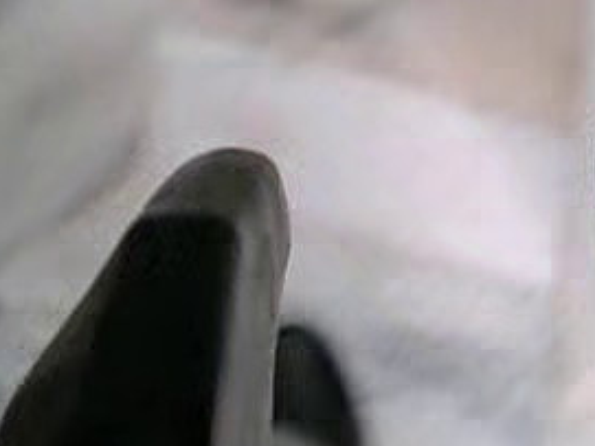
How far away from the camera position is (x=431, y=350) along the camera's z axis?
2.076ft

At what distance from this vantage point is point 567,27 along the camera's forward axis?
0.628m

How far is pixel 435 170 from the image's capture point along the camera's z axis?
634mm

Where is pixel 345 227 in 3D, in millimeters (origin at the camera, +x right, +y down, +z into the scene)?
(35, 2, 638)

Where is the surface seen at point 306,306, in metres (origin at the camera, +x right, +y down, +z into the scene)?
(0.007, 0.059, 0.640)

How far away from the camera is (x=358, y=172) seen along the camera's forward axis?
0.638 metres

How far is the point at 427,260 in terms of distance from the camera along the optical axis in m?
0.633

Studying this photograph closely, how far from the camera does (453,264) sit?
2.073ft

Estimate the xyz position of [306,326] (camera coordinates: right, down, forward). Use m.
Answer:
(0.007, 0.073, 0.641)

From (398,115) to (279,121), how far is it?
0.086m

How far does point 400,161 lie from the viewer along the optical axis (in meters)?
0.636

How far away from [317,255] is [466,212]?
0.367 ft

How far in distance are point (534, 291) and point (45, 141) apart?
0.372 meters

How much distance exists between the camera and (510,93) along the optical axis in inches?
24.84

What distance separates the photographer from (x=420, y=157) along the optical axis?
635 millimetres

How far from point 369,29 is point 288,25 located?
0.060m

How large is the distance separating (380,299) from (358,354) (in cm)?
4.2
